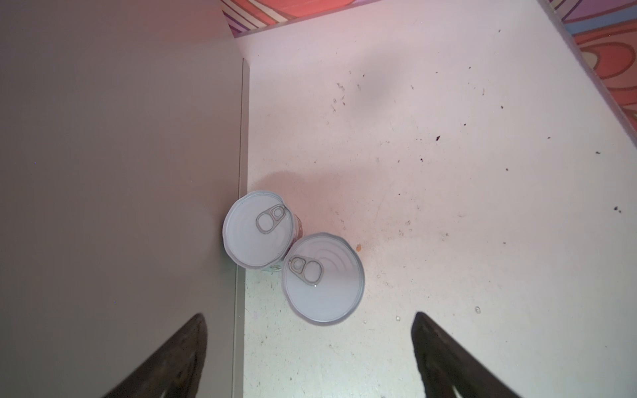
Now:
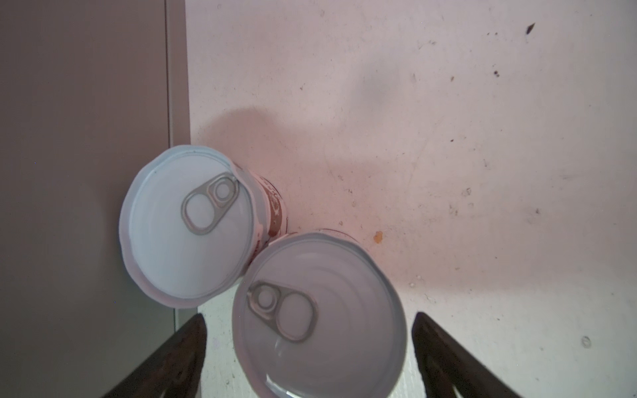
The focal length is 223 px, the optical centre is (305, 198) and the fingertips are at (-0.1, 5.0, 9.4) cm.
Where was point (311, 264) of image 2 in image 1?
[321, 247]
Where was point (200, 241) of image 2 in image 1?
[264, 237]
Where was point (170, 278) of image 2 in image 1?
[247, 255]
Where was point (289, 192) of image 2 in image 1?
[306, 220]
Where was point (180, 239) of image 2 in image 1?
[254, 235]
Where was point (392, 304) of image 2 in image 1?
[359, 269]
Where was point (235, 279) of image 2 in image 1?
[281, 257]
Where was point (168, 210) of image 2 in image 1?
[248, 221]
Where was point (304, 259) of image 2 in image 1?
[317, 245]
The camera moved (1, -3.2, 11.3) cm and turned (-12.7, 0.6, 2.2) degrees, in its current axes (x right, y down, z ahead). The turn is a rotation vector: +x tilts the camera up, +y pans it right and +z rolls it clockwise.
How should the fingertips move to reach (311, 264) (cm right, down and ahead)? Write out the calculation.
Match in image 1: (321, 247)
Lens distortion: small
Corrected for the turn = (321, 247) rotated by (12.7, -0.6, -2.2) degrees = (319, 196)
Shift in y = 196 - 264 = -68 px
Pixels from centre = 196 - 198 = -2 px
Depth = (focal length · move down - pixels from centre · move ahead) / shift = (223 · (-3.2) - (-2) · 11.3) / (-68) = (-713.6 - (-22.6)) / (-68) = -691 / (-68) = 10.2 cm
Right of the camera ≈ 0.3 cm
Down from the camera ≈ 2.8 cm
From the fingertips = (right, down, depth) - fingertips = (0.3, 2.8, 10.2) - (-0.1, 5.0, 9.4) = (0.4, -2.2, 0.8) cm
Between the fingers? no
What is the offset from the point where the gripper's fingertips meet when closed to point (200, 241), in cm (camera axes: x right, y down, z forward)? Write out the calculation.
Match in image 1: (264, 237)
Lens distortion: small
Corrected for the turn = (264, 237) rotated by (12.7, -0.6, -2.2) degrees = (263, 189)
Shift in x = 263 - 200 = 63 px
Pixels from centre = 263 - 305 = -42 px
Depth = (focal length · move right - pixels from centre · move ahead) / shift = (223 · 1 - (-42) · 11.3) / 63 = (223 - (-474.6)) / 63 = 697.6 / 63 = 11.1 cm
Right of the camera = (x - centre x) · depth / focal length = (200 - 305) · 11.1 / 223 = -5.2 cm
Down from the camera = (y - centre y) · depth / focal length = (241 - 198) · 11.1 / 223 = 2.1 cm
From the fingertips = (right, down, depth) - fingertips = (-5.2, 2.1, 11.1) - (-0.1, 5.0, 9.4) = (-5.1, -2.9, 1.7) cm
Between the fingers? no
